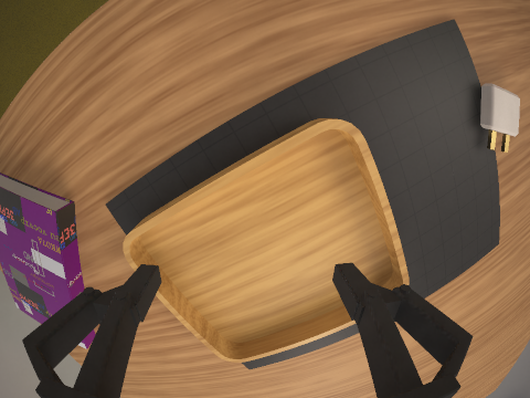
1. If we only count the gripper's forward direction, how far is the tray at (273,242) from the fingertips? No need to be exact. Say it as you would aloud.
five centimetres
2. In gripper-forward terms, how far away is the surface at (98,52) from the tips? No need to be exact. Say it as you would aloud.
six centimetres
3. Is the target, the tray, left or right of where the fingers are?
right
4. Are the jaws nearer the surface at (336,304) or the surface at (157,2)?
the surface at (336,304)
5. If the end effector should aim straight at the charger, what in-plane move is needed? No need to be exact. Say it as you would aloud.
eighteen centimetres to the right, then nine centimetres up
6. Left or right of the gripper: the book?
left
